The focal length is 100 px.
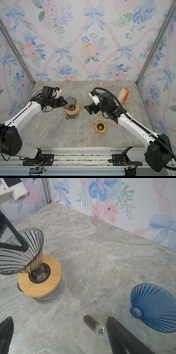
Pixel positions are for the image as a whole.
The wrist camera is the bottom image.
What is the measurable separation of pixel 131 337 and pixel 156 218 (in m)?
0.47

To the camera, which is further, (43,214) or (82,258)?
(43,214)

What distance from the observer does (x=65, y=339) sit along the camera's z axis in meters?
0.26

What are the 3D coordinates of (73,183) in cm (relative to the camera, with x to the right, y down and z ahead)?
(-8.0, -41.2, 52.5)

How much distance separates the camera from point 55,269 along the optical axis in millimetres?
250

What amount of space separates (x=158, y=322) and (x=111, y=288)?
126 millimetres

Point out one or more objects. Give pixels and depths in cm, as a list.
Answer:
- wooden collar (42, 284): 22.4 cm

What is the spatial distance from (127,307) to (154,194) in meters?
0.36

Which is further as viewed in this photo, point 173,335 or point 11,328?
point 173,335

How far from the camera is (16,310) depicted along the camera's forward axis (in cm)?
27.4

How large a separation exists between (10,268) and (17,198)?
13.4 centimetres

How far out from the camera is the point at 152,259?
1.442ft

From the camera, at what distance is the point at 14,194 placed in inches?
6.49

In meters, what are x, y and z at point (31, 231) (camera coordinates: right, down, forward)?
(-0.118, -0.069, 0.186)

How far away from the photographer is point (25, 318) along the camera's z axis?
0.27 meters

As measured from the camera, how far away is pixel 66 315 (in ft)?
0.96

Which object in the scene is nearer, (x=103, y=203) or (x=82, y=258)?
(x=82, y=258)

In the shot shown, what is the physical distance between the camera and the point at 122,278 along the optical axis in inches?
15.11
